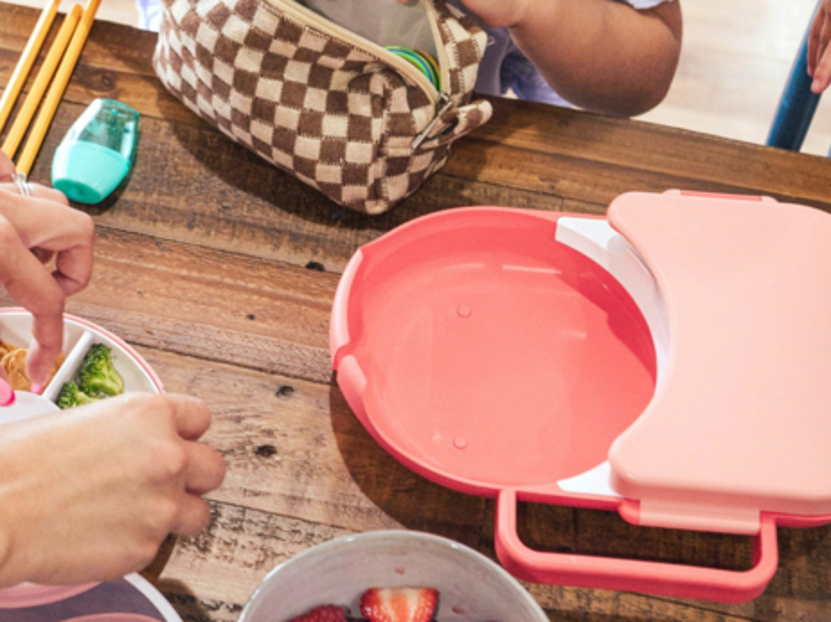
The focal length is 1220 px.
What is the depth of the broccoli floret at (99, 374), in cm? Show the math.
Opposite edges: (98, 342), (98, 399)
Physical size ≈ 3.9 cm
Size in the image = 399 - 342 = 57 px
Depth = focal length × physical size / size in the image = 1220 × 3.9 / 57 = 83.5 cm
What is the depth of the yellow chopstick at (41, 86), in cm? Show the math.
Opposite edges: (78, 4), (5, 154)
Physical size ≈ 13.7 cm
Size in the image = √((78 - 5)² + (154 - 4)²) = 167 px
Depth = focal length × physical size / size in the image = 1220 × 13.7 / 167 = 100.1 cm
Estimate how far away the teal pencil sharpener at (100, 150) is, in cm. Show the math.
Opposite edges: (128, 105), (68, 198)
Physical size ≈ 8.6 cm
Size in the image = √((128 - 68)² + (198 - 105)²) = 111 px
Depth = focal length × physical size / size in the image = 1220 × 8.6 / 111 = 94.5 cm
